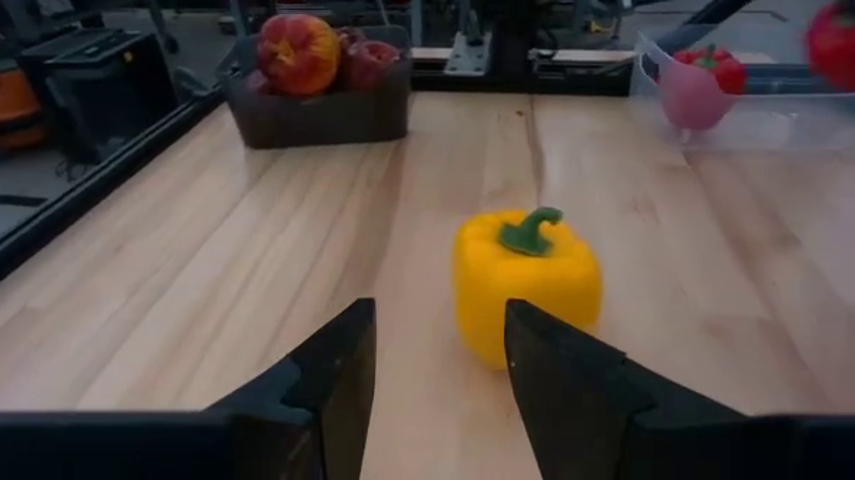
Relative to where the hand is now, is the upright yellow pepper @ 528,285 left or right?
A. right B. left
A.
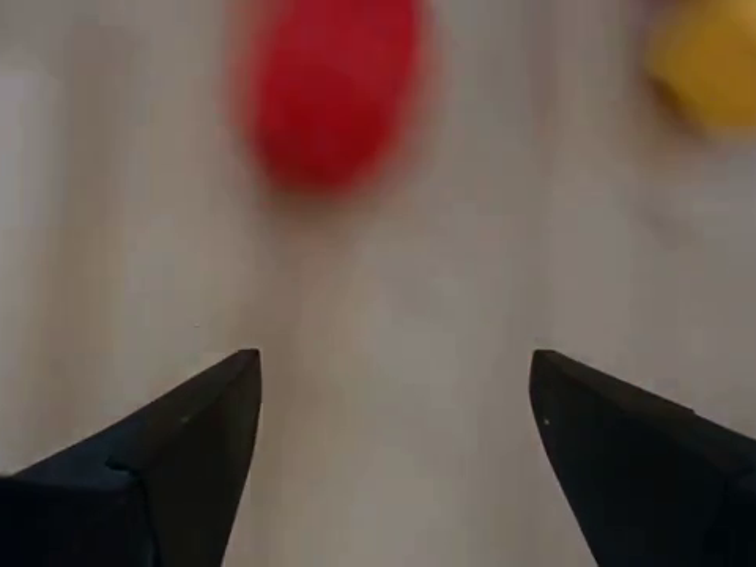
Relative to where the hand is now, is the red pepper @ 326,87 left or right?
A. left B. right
A.
